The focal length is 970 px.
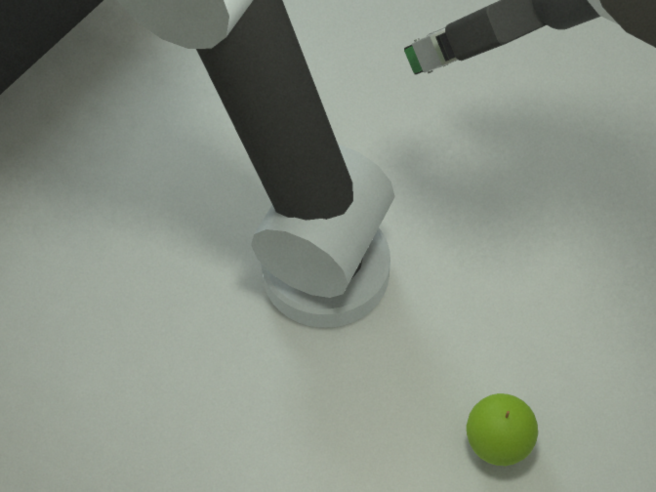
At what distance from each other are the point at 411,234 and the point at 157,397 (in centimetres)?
30.5

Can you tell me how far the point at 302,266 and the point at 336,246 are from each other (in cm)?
4.8

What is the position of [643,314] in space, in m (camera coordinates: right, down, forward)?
(0.313, 0.068, 0.951)

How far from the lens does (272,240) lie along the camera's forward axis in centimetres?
86.3

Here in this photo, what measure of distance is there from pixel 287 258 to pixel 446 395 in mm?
200

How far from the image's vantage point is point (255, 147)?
2.573 ft

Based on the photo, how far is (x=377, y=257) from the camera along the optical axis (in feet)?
3.122

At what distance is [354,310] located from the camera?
3.053ft

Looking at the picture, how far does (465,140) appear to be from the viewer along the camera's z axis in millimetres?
1073

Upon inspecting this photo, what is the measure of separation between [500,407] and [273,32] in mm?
376

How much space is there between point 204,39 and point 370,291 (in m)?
0.342

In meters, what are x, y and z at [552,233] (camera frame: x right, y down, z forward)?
(0.234, -0.013, 1.004)

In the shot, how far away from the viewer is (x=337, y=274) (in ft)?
2.822

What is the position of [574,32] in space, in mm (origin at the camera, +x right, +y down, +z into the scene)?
(297, -257, 1158)

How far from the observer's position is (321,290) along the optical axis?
0.898 m

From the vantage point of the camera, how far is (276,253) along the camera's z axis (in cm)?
87.9

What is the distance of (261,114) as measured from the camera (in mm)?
750
